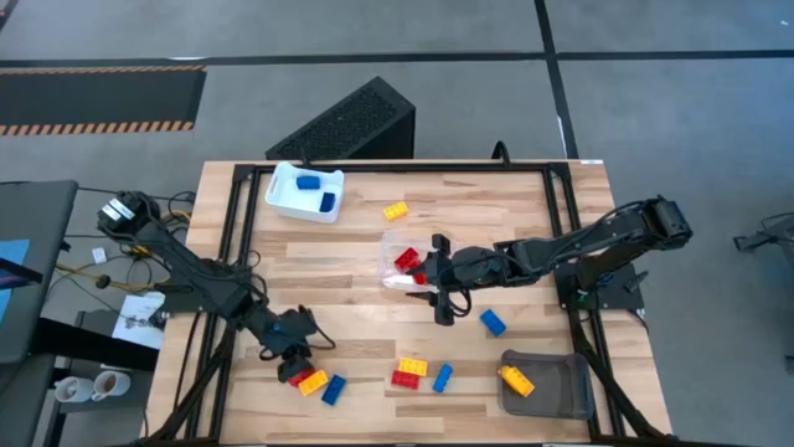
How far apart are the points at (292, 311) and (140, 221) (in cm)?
36.6
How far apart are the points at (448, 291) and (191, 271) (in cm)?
46.8
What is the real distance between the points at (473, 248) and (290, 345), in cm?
44.4
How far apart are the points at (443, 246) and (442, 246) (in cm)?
0.3
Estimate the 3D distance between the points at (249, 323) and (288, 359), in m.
0.118
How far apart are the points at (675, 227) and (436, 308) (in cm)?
43.4
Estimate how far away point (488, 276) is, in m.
0.682
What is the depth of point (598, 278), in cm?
87.5
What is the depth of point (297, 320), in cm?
84.4
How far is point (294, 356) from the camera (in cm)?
80.3
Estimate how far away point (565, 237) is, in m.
0.694
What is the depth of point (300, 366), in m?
0.786
